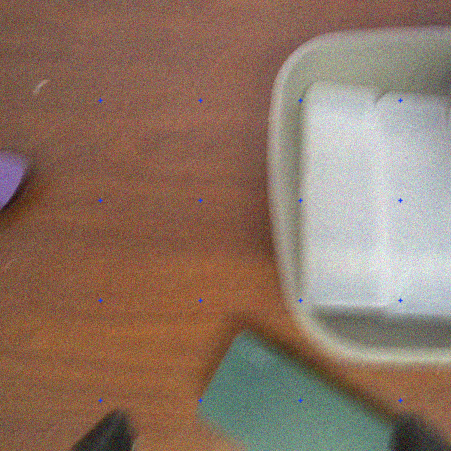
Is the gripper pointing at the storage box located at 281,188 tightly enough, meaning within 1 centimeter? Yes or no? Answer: no
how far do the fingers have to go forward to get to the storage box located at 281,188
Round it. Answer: approximately 17 centimeters
